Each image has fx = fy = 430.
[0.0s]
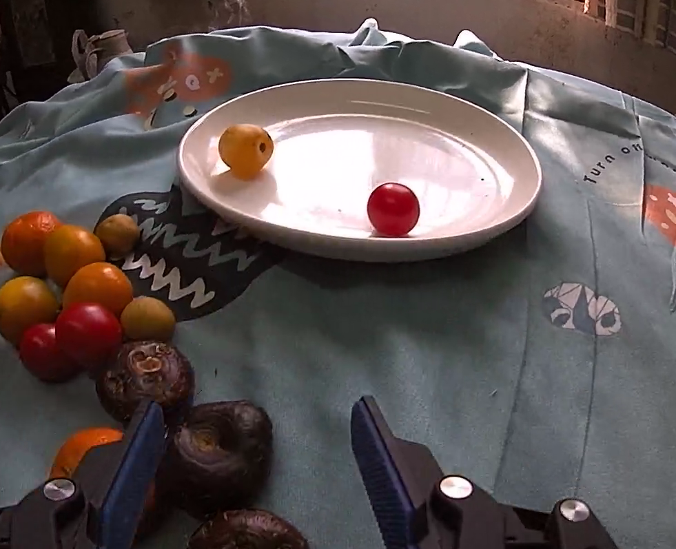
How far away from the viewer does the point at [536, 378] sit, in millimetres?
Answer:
177 mm.
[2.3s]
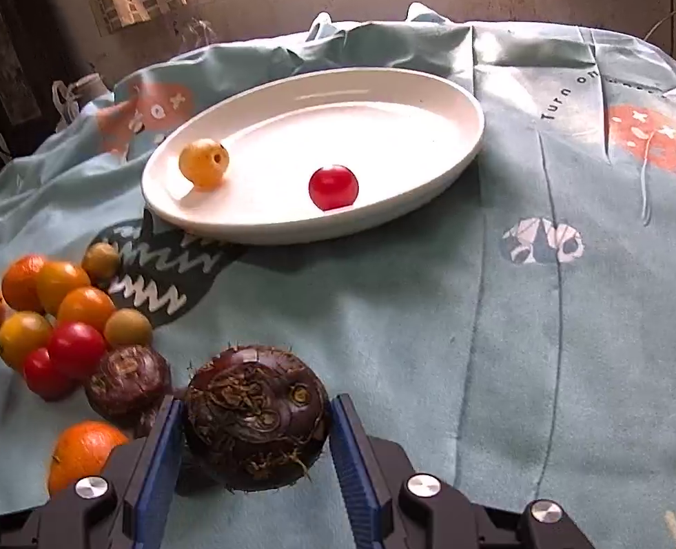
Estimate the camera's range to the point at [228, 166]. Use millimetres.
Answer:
329 mm.
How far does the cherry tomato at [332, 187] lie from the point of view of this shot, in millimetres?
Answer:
239 mm.
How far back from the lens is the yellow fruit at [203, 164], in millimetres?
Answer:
292 mm.
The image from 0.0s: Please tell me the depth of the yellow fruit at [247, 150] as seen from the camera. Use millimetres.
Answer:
276 mm.
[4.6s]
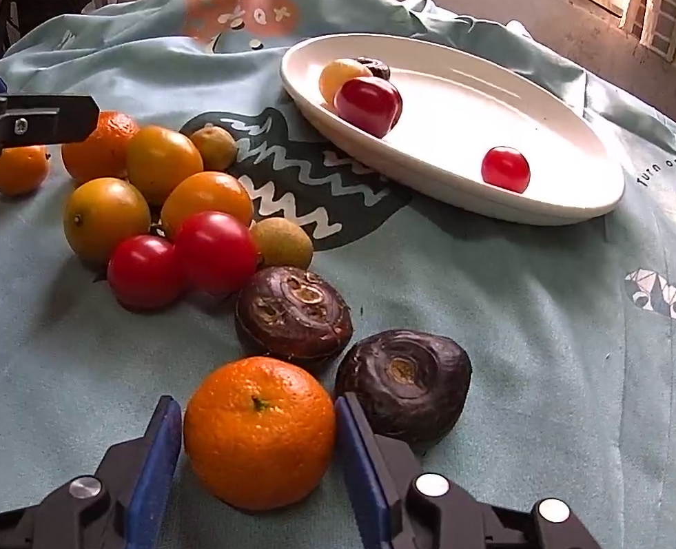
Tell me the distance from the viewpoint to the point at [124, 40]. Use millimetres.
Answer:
322 mm.
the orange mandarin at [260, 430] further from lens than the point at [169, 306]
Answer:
No.
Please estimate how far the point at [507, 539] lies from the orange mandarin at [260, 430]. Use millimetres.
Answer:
64 mm.
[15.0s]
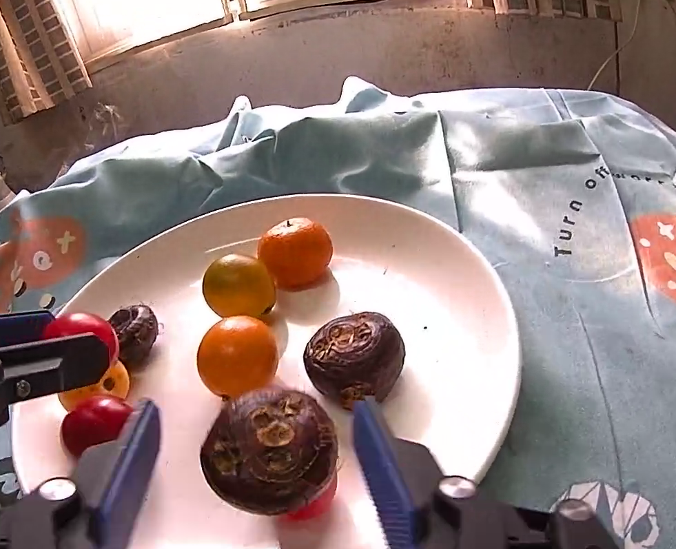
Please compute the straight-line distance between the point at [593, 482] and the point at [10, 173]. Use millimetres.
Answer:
1748 mm.
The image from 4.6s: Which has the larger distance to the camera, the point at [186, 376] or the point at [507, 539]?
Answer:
The point at [186, 376].
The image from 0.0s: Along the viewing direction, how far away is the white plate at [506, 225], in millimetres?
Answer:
210 mm.
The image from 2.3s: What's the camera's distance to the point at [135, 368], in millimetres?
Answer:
178 mm.
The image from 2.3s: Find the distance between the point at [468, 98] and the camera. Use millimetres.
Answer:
290 mm.
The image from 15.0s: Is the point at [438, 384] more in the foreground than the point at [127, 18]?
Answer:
Yes.
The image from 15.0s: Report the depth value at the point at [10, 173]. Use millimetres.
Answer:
1203 mm.
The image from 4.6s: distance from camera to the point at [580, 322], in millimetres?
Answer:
182 mm.
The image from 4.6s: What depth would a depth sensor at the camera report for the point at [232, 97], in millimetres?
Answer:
287 mm.
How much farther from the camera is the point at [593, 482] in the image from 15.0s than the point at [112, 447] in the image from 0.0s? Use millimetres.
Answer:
46 mm.
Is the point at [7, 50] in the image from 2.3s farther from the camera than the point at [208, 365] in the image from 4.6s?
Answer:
Yes.
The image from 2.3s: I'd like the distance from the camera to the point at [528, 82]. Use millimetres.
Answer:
346 mm.
